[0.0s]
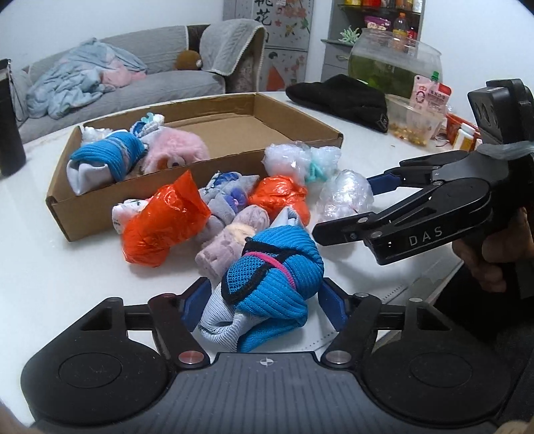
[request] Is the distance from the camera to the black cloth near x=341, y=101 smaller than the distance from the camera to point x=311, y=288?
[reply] No.
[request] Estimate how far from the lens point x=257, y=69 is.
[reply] The camera is 116.3 centimetres from point x=257, y=69.
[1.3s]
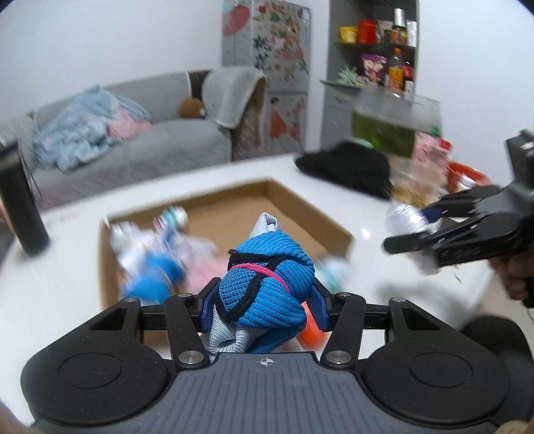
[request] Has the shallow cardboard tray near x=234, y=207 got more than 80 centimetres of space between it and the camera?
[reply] No.
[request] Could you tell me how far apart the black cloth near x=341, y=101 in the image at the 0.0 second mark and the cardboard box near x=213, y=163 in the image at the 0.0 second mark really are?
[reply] Best guess: 39.9 centimetres.
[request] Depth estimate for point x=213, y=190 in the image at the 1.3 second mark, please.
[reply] That's 42.2 centimetres.
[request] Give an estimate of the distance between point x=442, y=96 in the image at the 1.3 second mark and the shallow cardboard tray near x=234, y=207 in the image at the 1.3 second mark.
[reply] It's about 116.9 centimetres.
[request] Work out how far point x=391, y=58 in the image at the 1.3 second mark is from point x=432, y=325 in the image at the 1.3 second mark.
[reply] Roughly 148.7 centimetres in a straight line.
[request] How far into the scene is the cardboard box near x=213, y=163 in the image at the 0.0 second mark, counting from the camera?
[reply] It's 20.8 centimetres away.
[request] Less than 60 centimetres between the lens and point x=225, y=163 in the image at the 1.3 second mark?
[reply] No.
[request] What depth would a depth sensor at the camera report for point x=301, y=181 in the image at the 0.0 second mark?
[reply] Looks like 21.3 centimetres.
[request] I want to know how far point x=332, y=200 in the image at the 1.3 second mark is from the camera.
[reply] Depth: 49.5 centimetres.
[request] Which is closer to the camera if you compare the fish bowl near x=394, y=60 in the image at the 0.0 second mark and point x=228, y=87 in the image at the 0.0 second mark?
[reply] The fish bowl near x=394, y=60 in the image at the 0.0 second mark is closest.
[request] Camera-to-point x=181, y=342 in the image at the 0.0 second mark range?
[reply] It's about 6.6 centimetres away.
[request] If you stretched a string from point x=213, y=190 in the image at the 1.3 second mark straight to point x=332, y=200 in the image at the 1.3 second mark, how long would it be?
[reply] Somewhere around 23.9 centimetres.
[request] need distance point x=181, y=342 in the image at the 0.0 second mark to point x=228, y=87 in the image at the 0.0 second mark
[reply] I get 133.9 centimetres.
